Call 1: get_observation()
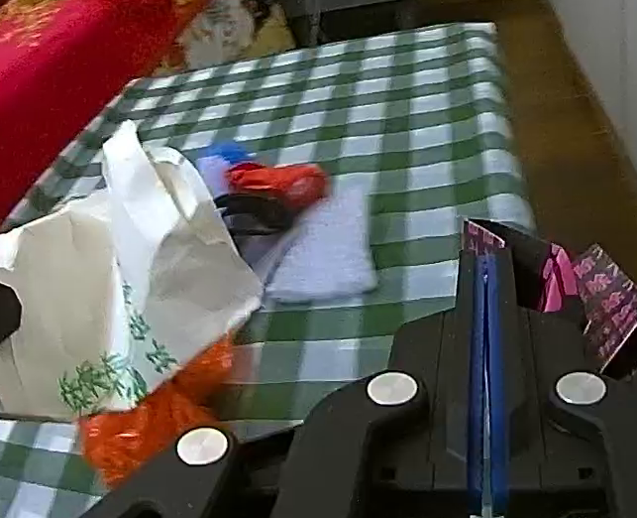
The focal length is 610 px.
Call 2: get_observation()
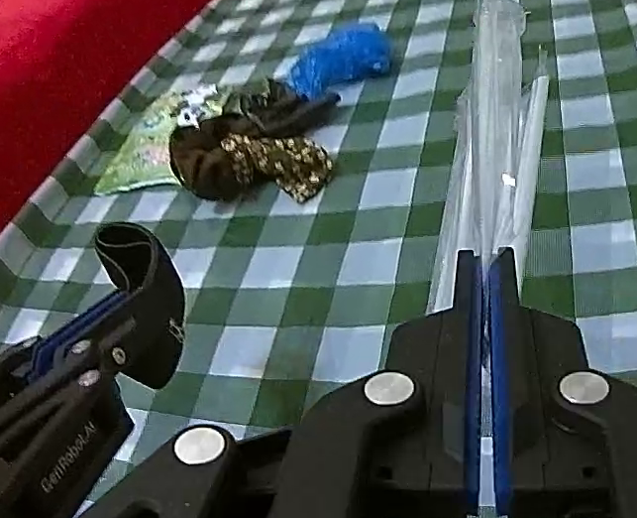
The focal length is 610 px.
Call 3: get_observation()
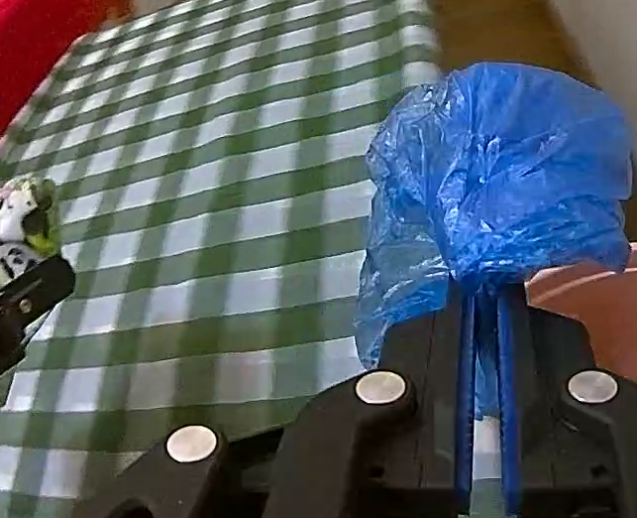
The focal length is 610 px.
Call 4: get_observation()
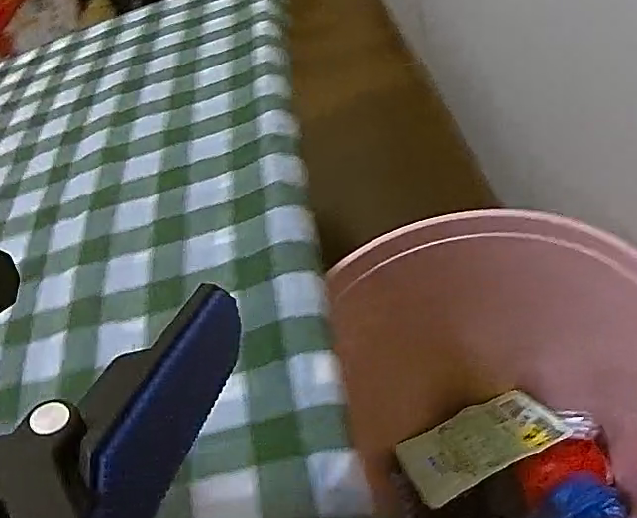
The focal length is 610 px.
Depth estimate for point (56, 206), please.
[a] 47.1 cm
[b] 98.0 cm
a
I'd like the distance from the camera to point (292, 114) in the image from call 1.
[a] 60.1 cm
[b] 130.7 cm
a
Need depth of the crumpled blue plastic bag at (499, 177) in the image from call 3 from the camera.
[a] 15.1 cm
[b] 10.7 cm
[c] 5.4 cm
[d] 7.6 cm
b
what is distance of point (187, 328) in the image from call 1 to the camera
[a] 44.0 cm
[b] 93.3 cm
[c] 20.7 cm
c
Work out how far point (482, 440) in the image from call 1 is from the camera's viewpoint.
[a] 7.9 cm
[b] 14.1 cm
a
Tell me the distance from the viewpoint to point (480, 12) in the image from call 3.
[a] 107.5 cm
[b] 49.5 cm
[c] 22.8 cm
a
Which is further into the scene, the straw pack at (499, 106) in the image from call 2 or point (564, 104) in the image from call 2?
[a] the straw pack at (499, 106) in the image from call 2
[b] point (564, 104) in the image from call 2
b
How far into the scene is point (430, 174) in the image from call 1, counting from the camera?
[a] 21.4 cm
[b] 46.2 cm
b
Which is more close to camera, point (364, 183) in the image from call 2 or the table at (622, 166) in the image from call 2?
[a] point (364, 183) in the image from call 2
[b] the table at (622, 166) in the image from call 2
b
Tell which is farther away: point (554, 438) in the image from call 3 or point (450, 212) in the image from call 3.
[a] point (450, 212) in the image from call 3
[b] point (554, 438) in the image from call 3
a
